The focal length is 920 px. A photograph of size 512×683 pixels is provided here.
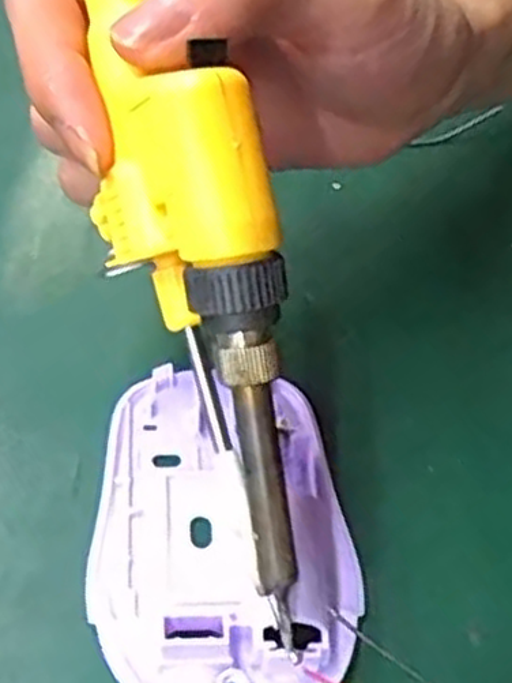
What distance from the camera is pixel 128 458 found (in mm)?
244

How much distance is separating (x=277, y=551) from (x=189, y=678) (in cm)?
3.9

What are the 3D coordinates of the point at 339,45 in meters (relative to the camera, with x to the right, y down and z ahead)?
(0.018, -0.065, 0.200)

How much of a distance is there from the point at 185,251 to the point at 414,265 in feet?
0.459

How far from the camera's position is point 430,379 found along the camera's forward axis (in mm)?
274

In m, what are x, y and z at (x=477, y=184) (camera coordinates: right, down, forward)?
(0.076, -0.055, 0.324)

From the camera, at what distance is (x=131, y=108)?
0.181 m

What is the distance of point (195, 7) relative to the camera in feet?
0.578

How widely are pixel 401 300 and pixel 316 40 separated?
111mm

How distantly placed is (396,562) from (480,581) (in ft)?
0.066

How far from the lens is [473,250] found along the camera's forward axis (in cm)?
31.2

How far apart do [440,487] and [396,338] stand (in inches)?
1.97

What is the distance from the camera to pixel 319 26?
0.195m

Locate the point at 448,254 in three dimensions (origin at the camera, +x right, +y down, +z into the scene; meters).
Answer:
(0.062, -0.029, 0.308)

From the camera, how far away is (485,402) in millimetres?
273

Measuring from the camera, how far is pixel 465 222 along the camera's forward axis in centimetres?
31.7

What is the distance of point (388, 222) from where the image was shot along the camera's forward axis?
1.004 ft
